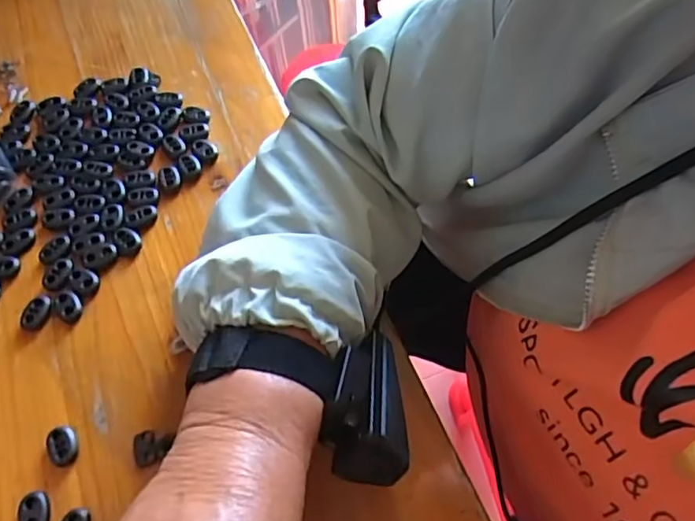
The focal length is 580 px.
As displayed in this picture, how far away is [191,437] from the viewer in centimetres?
24.5

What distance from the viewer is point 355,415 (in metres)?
0.263

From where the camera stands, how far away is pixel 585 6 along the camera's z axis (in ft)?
0.653

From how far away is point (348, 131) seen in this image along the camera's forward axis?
0.311m

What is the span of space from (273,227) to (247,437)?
0.105 metres

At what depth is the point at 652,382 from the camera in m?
0.213

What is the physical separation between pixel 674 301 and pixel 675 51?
0.087m

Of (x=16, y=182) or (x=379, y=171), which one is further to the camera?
(x=16, y=182)

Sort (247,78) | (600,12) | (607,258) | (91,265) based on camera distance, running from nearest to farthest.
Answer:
(600,12), (607,258), (91,265), (247,78)

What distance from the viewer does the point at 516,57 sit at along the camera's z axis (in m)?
0.226

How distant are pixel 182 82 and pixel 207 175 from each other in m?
0.101

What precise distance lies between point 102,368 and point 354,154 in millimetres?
195

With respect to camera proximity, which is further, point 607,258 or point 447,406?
point 447,406

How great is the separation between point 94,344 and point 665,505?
0.310 m

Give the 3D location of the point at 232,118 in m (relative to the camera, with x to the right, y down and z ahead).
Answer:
(-0.088, -0.109, 0.438)

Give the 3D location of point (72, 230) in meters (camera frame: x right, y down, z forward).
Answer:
(-0.183, -0.020, 0.387)

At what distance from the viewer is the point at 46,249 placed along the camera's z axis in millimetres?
380

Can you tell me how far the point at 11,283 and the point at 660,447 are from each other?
0.372m

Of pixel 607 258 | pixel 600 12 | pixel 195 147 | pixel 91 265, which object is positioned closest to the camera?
pixel 600 12

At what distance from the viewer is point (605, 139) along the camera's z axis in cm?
22.9

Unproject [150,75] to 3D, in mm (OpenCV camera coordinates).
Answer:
(-158, -149, 456)

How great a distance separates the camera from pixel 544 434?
0.963 feet

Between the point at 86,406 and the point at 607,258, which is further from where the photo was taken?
the point at 86,406
